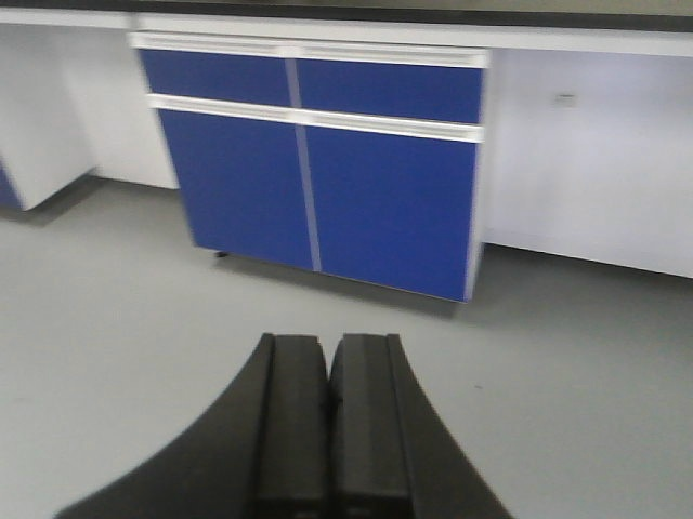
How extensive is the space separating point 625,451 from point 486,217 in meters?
0.622

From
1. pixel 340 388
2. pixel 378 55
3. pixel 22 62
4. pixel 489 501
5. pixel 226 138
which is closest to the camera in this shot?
pixel 489 501

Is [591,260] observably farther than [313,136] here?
Yes

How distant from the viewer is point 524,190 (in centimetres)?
136.6

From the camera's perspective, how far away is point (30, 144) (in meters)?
1.710

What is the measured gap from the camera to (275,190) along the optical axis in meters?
1.295

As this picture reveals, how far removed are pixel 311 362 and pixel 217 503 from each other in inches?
1.76

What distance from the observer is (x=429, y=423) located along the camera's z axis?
0.091 m

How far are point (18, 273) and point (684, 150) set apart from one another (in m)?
1.831

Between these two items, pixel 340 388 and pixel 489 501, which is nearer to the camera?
pixel 489 501

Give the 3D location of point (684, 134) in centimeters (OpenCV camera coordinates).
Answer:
(73.6, -21.1, 112.9)

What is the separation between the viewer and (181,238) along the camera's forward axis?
69.60 inches

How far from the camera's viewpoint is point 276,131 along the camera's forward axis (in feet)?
3.903

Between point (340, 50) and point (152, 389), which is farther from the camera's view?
point (152, 389)

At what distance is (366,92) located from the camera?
3.459ft

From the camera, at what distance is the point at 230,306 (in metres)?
1.481

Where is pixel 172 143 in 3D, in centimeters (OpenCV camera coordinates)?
(-40.1, -23.0, 134.1)

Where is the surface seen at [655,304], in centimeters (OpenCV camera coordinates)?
(81.3, 17.6, 136.2)

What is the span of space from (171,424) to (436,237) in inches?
28.28

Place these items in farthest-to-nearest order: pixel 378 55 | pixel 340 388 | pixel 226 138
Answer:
pixel 226 138
pixel 378 55
pixel 340 388

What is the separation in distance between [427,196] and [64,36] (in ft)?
4.037

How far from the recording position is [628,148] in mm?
1207

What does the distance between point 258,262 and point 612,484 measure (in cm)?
104.6
